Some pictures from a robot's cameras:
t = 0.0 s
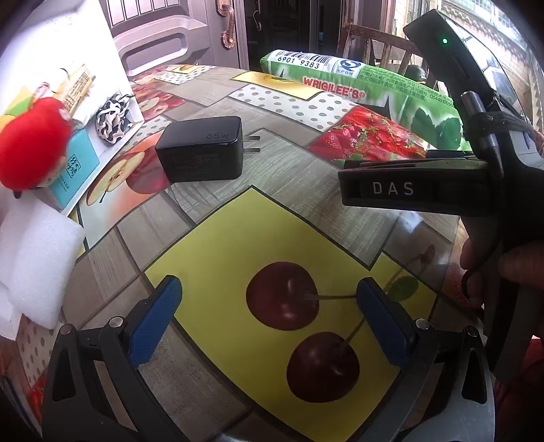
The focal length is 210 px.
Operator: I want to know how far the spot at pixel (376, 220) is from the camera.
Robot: approx. 13.7 cm
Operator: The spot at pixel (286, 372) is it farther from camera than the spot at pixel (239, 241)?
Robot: no
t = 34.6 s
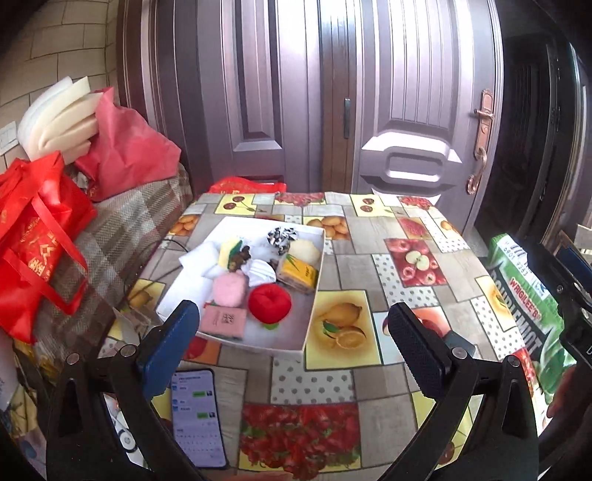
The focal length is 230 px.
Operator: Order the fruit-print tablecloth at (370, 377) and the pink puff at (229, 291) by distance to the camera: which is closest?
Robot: the fruit-print tablecloth
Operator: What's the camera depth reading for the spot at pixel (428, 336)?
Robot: approx. 7.3 cm
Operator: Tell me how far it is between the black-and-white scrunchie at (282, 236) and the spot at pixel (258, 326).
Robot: approx. 22.2 cm
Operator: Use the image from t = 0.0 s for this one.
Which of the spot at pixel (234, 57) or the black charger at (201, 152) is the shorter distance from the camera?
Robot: the black charger at (201, 152)
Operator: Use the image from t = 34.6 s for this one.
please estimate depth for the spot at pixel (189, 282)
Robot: approx. 40.7 cm
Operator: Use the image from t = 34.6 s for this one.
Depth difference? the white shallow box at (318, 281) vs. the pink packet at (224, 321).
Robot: approx. 6.4 cm
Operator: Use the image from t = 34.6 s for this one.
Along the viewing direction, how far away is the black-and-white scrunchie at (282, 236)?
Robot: approx. 51.7 cm
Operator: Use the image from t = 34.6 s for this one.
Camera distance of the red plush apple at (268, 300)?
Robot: approx. 35.0 cm
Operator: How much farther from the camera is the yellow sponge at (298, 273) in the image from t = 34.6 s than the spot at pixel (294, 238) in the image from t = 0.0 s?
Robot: 26.6 cm
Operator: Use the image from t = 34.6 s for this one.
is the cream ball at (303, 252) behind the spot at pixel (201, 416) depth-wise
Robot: yes
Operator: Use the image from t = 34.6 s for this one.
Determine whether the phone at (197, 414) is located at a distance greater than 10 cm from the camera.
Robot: yes
